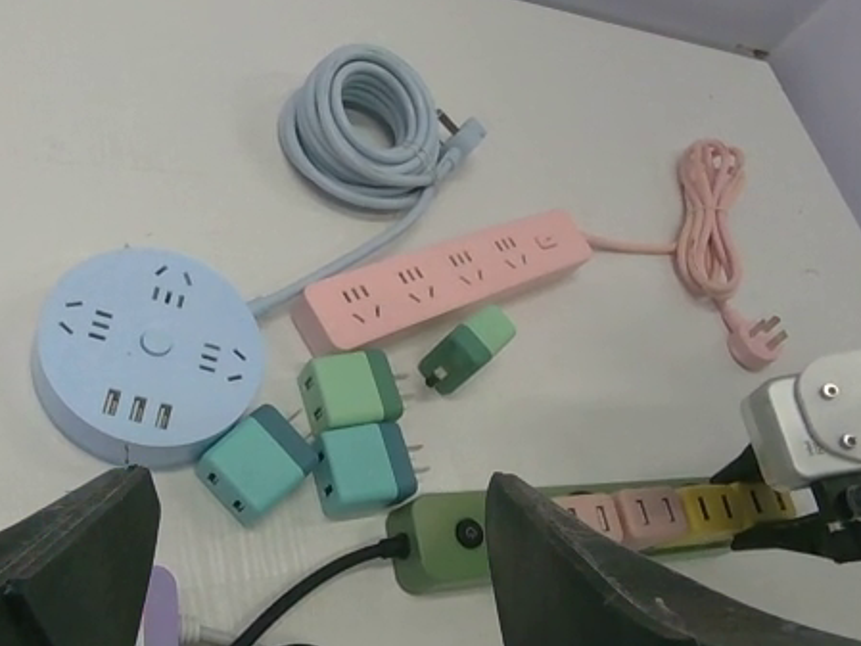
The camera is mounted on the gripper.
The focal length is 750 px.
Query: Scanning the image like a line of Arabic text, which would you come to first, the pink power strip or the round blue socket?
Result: The pink power strip.
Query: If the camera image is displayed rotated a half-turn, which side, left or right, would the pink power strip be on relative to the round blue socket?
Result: Left.
